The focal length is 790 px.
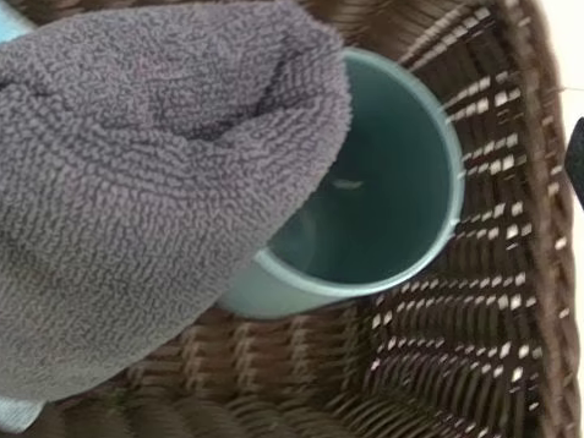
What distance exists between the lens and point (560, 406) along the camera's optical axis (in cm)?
25.0

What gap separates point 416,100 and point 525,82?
0.170 feet

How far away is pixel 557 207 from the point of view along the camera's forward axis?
26.4 cm

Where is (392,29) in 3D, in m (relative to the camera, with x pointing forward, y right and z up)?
(0.304, 0.038, 0.073)

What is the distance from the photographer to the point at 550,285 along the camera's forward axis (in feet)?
0.84

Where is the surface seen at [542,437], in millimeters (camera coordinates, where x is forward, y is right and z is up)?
(248, 74, -65)

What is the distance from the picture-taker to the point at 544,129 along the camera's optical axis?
268 millimetres

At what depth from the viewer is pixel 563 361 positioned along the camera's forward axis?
25.6 cm

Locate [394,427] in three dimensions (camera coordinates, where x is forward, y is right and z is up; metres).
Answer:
(0.291, 0.036, -0.074)

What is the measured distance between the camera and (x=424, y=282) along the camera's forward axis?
0.31m

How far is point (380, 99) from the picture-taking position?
248 mm

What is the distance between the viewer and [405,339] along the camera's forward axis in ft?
1.03

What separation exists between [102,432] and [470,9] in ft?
0.64

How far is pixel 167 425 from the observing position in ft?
0.92
